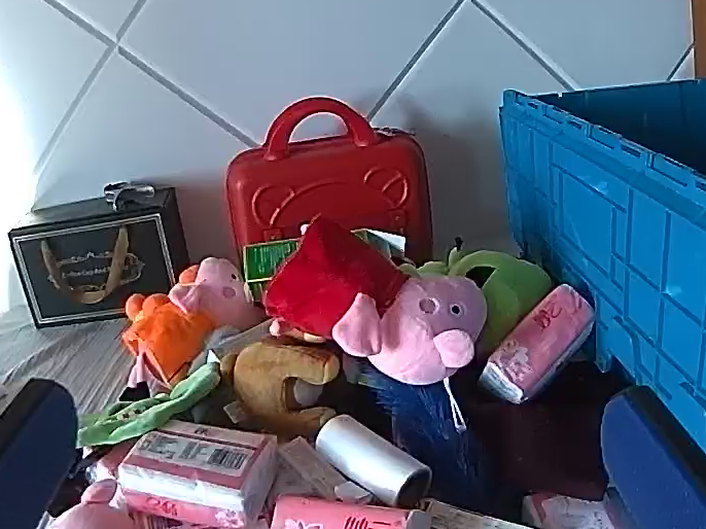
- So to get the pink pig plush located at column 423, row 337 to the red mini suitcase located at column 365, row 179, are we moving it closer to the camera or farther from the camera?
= farther
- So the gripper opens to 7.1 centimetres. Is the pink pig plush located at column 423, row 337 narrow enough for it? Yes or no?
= No.
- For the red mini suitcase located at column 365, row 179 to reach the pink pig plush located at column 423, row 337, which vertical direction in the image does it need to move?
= down
